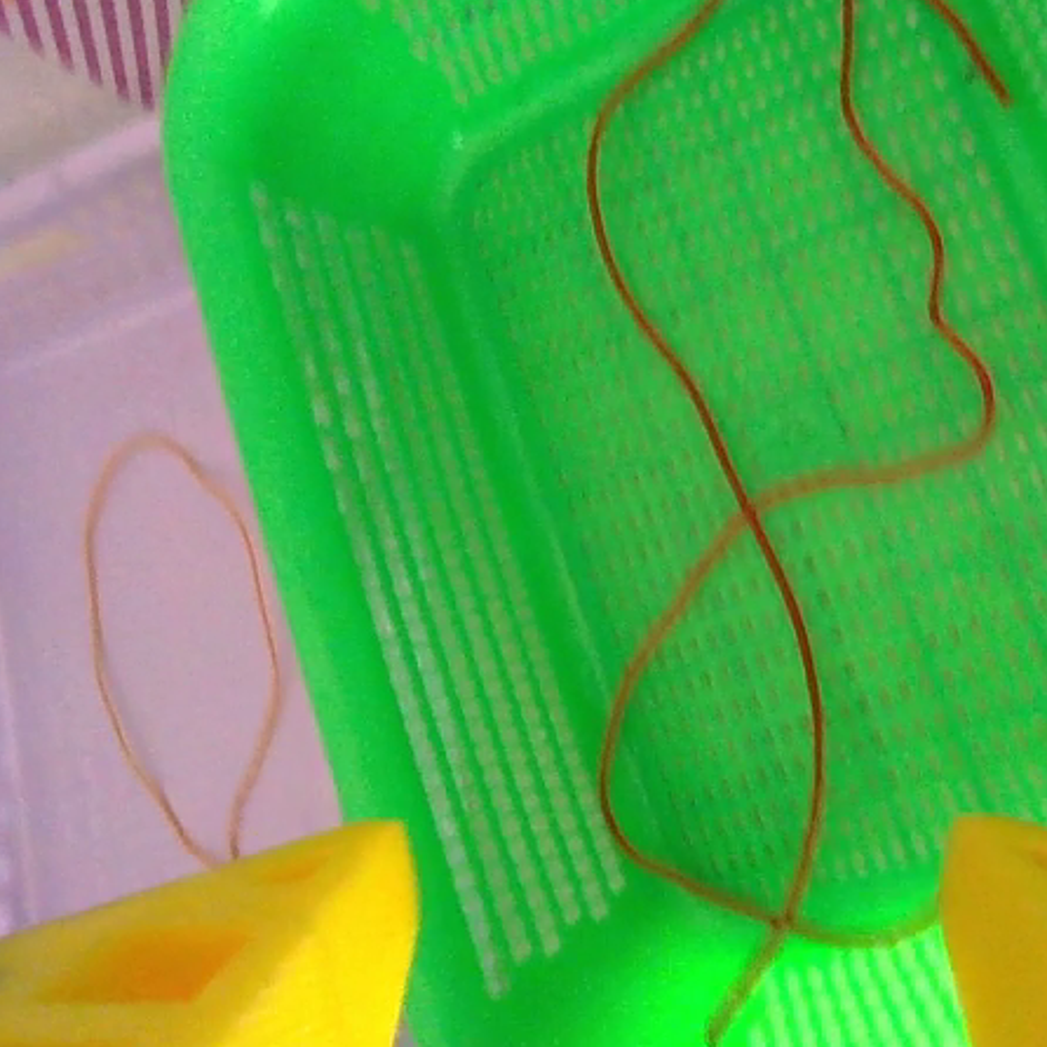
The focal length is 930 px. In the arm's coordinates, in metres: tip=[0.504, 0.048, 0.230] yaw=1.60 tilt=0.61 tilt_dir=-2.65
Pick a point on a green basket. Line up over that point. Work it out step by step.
Green basket: pixel (320, 95)
Spot straight below the gripper: (871, 682)
Gap right in the image ≈ -0.160 m
Gap up in the image ≈ 0.188 m
Image right, in the arm's axes = (cos(yaw), sin(yaw)) = (cos(1.60), sin(1.60)) = (-0.029, 1.000)
Image up, in the arm's axes = (-sin(yaw), cos(yaw)) = (-1.000, -0.029)
Move = gap right × image right + gap up × image up = -0.160 × (-0.029, 1.000) + 0.188 × (-1.000, -0.029) = (-0.183, -0.165) m
Target = tip + move = (0.504, 0.048) + (-0.183, -0.165) = (0.321, -0.117) m
Length of the move = √((-0.183)² + (-0.165)²) = 0.246 m
Lined up to begin with (within 0.02 m)? 0.246 ≥ 0.02, so no
